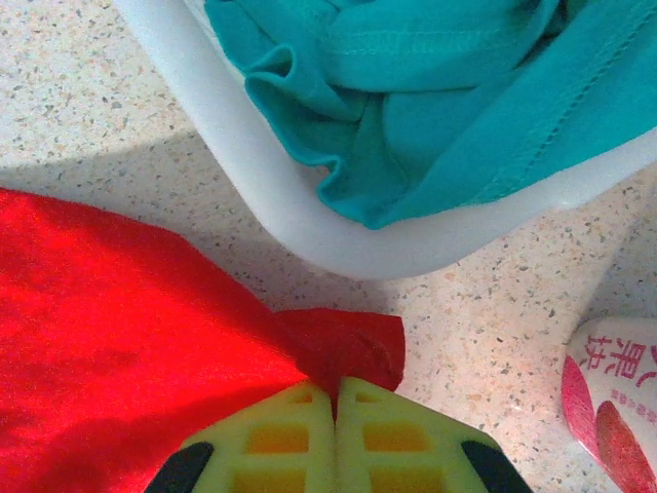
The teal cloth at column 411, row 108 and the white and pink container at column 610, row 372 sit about 12.8cm from each other.
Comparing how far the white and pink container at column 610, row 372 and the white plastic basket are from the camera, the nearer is the white plastic basket.
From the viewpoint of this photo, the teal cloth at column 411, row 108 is 11.9cm away.
